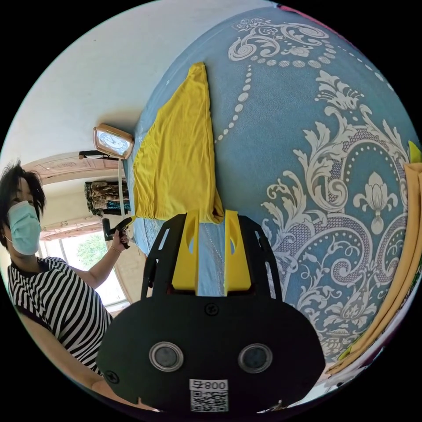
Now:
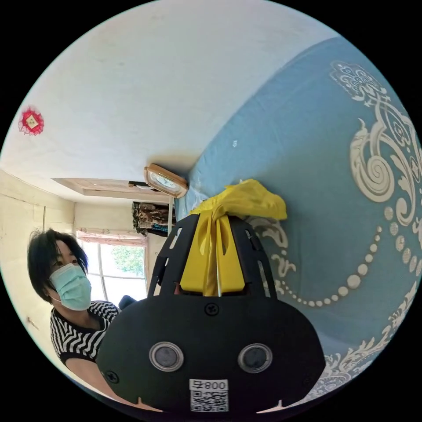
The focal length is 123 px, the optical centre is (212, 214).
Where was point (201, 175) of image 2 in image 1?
[143, 122]
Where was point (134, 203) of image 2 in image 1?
[86, 183]
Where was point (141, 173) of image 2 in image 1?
[90, 138]
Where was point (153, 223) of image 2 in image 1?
[107, 200]
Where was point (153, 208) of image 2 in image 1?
[105, 184]
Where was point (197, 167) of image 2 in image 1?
[141, 119]
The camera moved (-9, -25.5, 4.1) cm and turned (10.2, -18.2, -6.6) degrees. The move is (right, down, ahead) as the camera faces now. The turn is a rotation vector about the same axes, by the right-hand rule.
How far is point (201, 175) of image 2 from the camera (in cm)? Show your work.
Match in image 1: (143, 122)
Lens distortion: too large to triangulate
Estimated depth ≈ 73.0 cm
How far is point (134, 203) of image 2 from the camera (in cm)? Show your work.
Match in image 1: (86, 183)
Lens distortion: too large to triangulate
Estimated depth ≈ 238.7 cm
